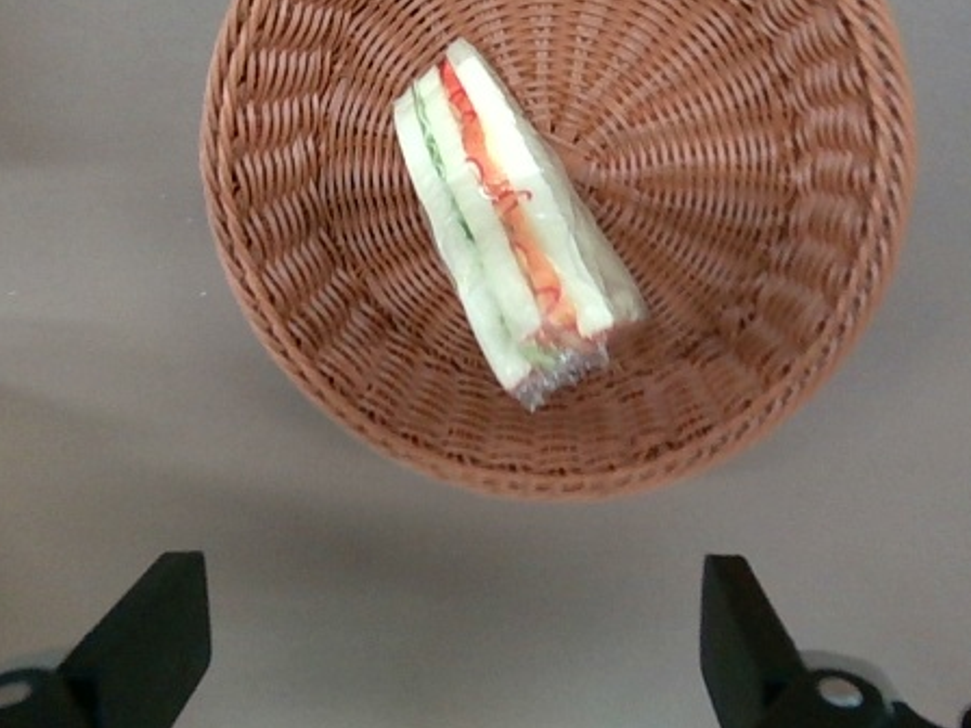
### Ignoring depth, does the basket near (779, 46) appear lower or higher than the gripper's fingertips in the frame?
higher

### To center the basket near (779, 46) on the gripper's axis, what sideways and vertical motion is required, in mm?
right: 122 mm, up: 125 mm

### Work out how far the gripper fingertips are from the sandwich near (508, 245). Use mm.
161 mm

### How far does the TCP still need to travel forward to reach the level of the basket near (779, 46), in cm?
21.8 cm

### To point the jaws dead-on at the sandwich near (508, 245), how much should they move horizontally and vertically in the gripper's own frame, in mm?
right: 7 mm, up: 46 mm

